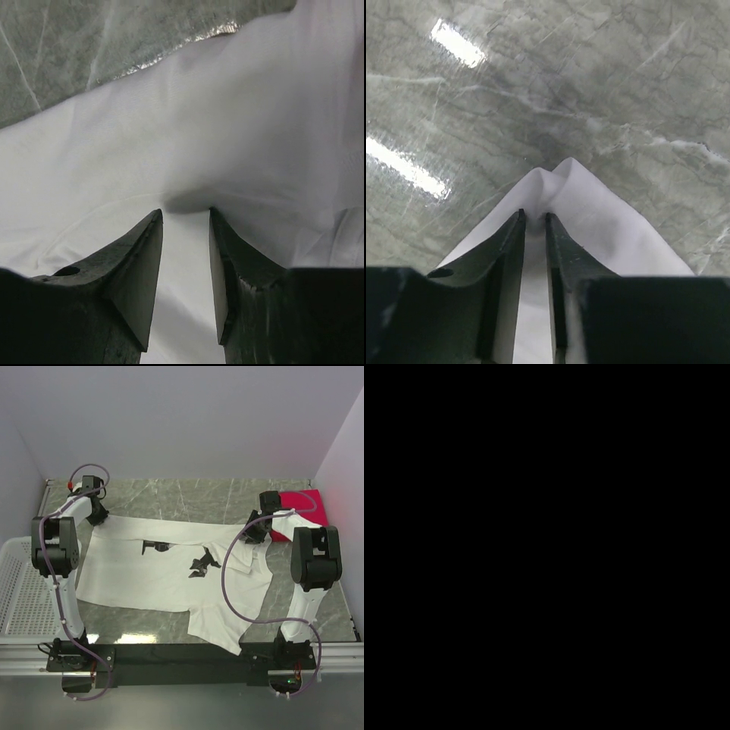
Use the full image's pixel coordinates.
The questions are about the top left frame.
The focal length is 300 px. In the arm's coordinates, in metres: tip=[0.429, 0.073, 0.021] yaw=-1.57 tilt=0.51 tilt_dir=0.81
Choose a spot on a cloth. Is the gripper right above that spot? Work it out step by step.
Cloth: pixel (212, 121)
Spot straight below the gripper: (189, 211)
Error right in the picture ≈ 0.013 m
Error up in the picture ≈ 0.051 m
Picture right, in the arm's axes = (cos(yaw), sin(yaw)) = (cos(-1.57), sin(-1.57)) = (0.001, -1.000)
Picture up, in the arm's axes = (-sin(yaw), cos(yaw)) = (1.000, 0.001)
Move = error right * picture right + error up * picture up = 0.013 * (0.001, -1.000) + 0.051 * (1.000, 0.001) = (0.051, -0.013) m
New position = tip + move = (0.429, 0.073) + (0.051, -0.013) = (0.480, 0.060) m
Length of the move = sqrt(0.051^2 + (-0.013)^2) = 0.053 m
Lined up (within 0.02 m)? 0.053 >= 0.02, so no
